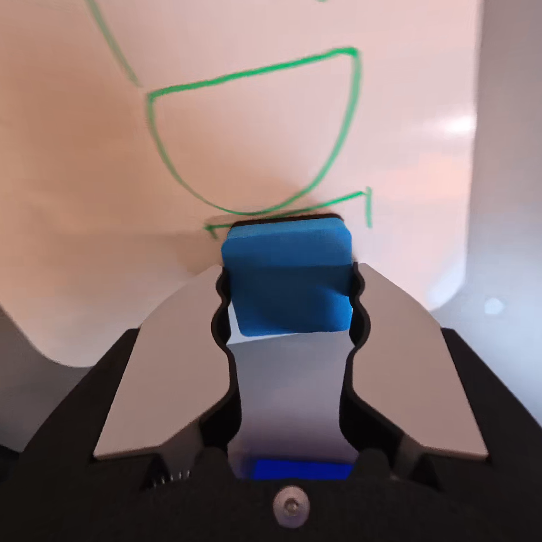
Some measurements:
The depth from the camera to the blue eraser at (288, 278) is 13.0 centimetres.
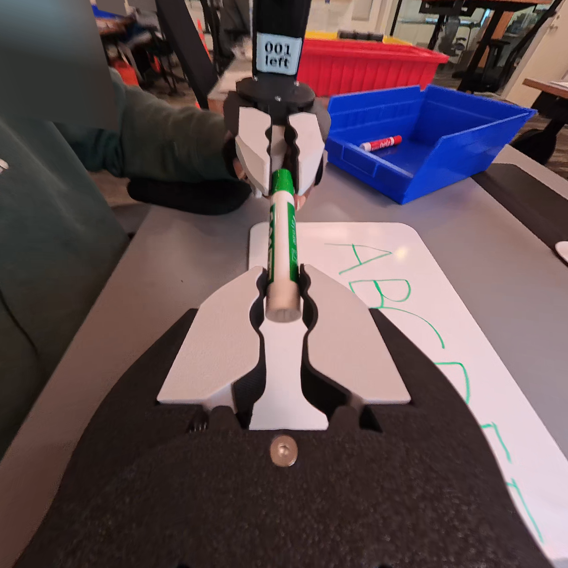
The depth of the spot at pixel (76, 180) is 25.6 centimetres.
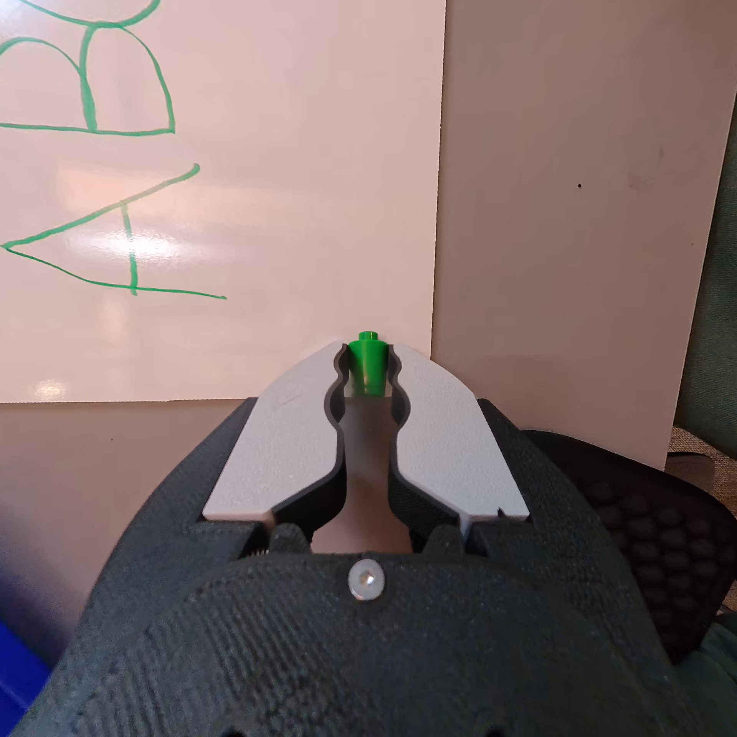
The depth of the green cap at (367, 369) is 12.8 centimetres.
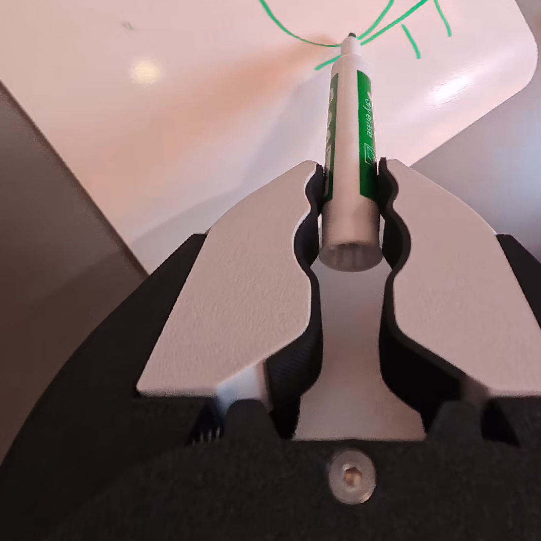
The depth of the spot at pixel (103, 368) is 7.7 centimetres.
